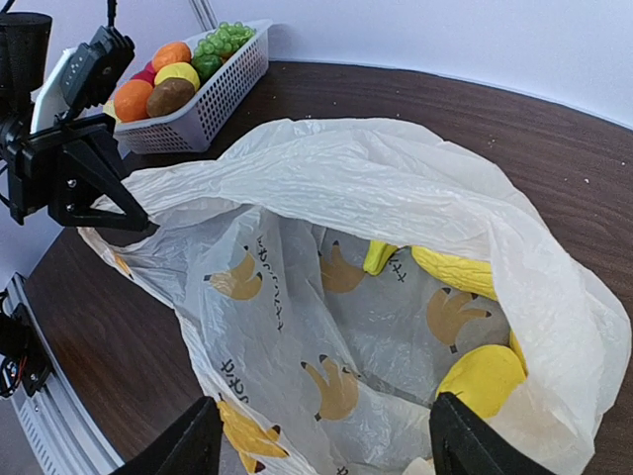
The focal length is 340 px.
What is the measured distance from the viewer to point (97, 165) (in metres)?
0.187

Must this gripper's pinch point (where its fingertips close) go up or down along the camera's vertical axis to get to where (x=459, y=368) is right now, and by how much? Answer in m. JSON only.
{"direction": "down", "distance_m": 0.041}

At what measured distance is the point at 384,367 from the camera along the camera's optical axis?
0.886ft

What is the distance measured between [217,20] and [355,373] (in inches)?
32.05

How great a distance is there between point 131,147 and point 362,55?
477 millimetres

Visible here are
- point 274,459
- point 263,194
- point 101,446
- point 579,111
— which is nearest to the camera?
point 274,459

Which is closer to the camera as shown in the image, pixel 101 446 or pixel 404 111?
pixel 101 446

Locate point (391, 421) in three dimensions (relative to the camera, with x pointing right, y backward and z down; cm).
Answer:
(5.5, -23.4, 14.7)

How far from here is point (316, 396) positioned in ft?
0.798

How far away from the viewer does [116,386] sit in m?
0.313

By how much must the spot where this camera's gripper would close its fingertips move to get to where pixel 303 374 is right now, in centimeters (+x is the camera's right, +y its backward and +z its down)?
(-1.5, -14.9, 5.1)

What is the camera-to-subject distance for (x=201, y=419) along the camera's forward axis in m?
0.077

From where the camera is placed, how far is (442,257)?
271mm

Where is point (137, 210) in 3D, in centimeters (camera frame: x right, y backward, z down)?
(-12.1, -19.9, -1.7)

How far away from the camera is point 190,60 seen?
20.20 inches

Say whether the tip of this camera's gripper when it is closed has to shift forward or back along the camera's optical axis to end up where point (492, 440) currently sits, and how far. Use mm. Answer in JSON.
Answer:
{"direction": "back", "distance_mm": 31}

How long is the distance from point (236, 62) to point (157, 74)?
135 millimetres

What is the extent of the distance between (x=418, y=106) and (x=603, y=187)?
0.287 m

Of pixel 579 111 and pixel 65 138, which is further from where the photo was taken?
pixel 579 111

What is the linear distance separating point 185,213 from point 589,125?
538 millimetres

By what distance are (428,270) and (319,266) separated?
0.108 metres

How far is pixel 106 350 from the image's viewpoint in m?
0.344

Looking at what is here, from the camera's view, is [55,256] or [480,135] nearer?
[480,135]

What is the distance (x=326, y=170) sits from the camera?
19.7 centimetres

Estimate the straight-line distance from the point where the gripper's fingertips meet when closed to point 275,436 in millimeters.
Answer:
97

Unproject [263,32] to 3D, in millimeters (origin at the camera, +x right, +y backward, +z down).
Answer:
(-107, -543, -379)

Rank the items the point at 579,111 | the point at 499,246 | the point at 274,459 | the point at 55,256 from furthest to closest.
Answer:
the point at 55,256
the point at 579,111
the point at 274,459
the point at 499,246
